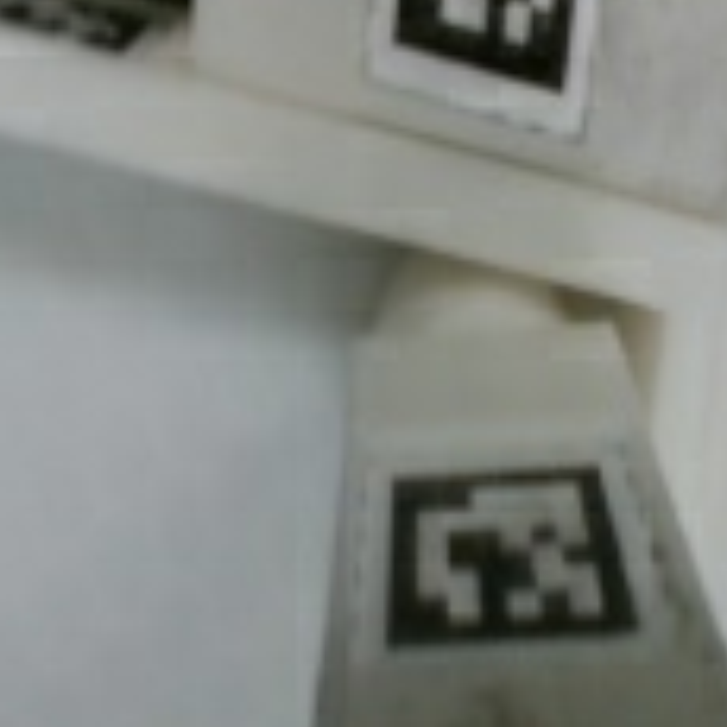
**How much distance separates the camera from point (x=559, y=553)? [centimeters] Number only.**
8.1

**Does the camera see point (x=72, y=249) at a greater distance than point (x=47, y=135)? Write 1 for yes and 0 for no.**
1

**If you measured straight from point (x=47, y=135) to point (x=439, y=401) with a ruler, what would you get? [centimeters] Number only.**
4.9

**Next: point (x=685, y=344) or point (x=41, y=268), which is closer to the camera?**
point (x=685, y=344)

**Distance of point (x=439, y=401) from camera < 20 cm? Write 1 for yes and 0 for no.**
1

**I want to know how far point (x=508, y=72) is from the camera. [centimeters] Number only.**
11.5

**Next, the distance between point (x=72, y=249) and point (x=41, y=268). [centimeters] Number only.**
0.5

